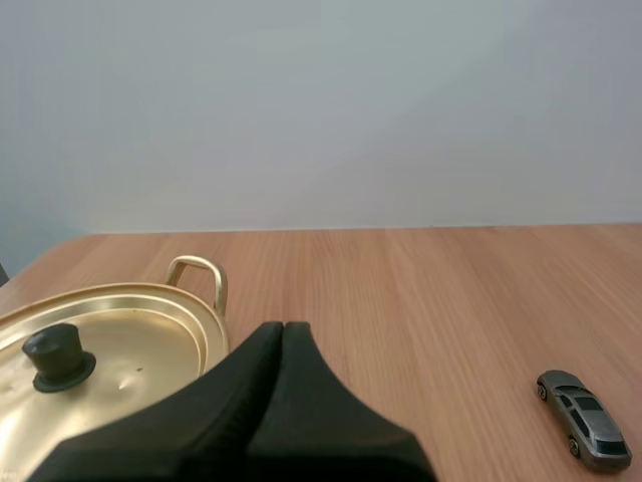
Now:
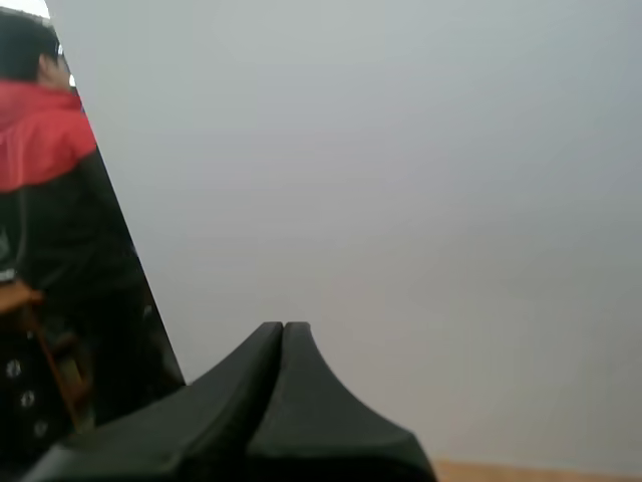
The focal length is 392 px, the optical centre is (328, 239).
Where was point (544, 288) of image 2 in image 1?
[382, 20]
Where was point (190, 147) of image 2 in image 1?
out of view
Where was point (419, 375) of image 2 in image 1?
[250, 141]
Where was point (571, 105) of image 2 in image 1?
out of view
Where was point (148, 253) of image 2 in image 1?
out of view
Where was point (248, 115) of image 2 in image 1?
out of view
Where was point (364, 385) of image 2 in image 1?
[188, 160]
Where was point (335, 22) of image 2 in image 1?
out of view
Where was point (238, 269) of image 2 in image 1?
out of view
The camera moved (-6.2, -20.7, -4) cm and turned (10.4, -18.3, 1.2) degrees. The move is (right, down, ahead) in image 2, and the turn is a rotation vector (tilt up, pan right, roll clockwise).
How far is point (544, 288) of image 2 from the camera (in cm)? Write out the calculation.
In image 1: (382, 20)
Lens distortion: small
Without the rotation = (382, 20) rotated by (-10.4, 18.3, -1.2) degrees = (506, 88)
Disparity in y = 88 - 288 = -200 px
Pixels from centre = 88 - 239 = -151 px
Depth = (focal length × move down - pixels from centre × move ahead) / disparity = (392 × (-20.7) - (-151) × (-4)) / (-200) = (-8114.4 - 604) / (-200) = -8718.4 / (-200) = 43.6 cm
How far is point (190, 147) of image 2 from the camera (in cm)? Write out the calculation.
In image 1: out of view, so can't triangulate
Depth ≈ 48.7 cm
